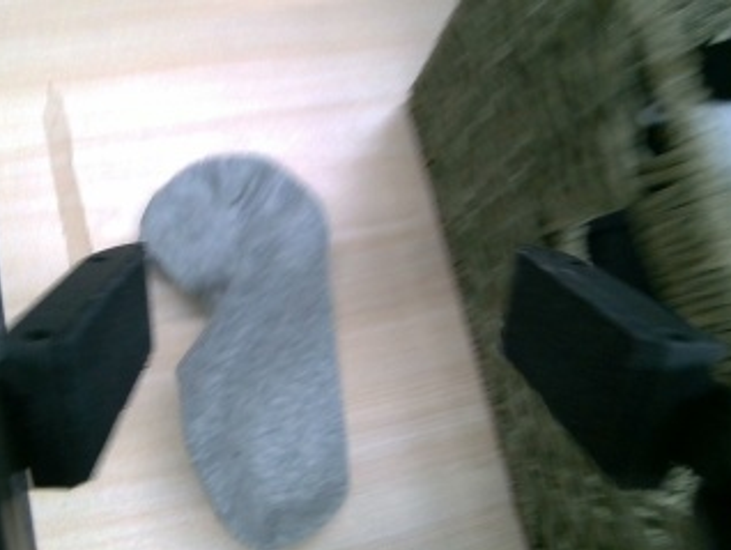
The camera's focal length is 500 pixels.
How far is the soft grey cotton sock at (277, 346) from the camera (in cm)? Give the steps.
Actual size ≈ 6.2 cm
Endpoints: (180, 367), (333, 334)
Apparent size = √((333 − 180)² + (367 − 334)²) = 157 px
Depth = focal length × actual size / apparent size = 500 × 6.2 / 157 = 19.7 cm
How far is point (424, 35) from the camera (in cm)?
23.9
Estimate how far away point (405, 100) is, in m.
0.23
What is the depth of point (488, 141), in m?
0.17
